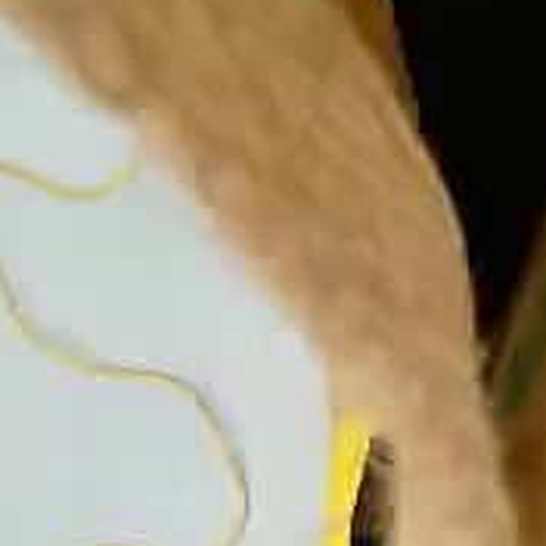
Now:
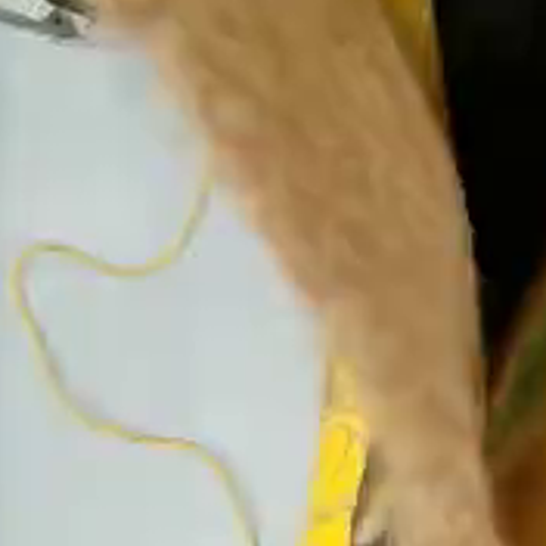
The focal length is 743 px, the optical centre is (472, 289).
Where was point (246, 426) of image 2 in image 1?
[223, 357]
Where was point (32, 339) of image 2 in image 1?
out of view
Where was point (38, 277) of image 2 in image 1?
out of view
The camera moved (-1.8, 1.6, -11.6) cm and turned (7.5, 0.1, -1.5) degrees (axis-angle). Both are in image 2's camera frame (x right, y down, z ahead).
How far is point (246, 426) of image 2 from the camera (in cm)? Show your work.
Same point in image 1: (223, 357)
Lens distortion: small
With the camera's turn undone = (223, 357) rotated by (-7.5, -0.1, 1.5) degrees = (213, 450)
Parallax in x = 213 - 246 = -33 px
Pixels from centre = 213 - 472 = -259 px
Depth = (focal length · move right - pixels from centre · move ahead) / parallax = (743 · (-1.8) - (-259) · (-11.6)) / (-33) = (-1337.4 - 3004.4) / (-33) = -4341.8 / (-33) = 131.6 cm
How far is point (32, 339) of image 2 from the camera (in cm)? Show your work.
Same point in image 1: out of view, so can't triangulate
Depth ≈ 139.9 cm
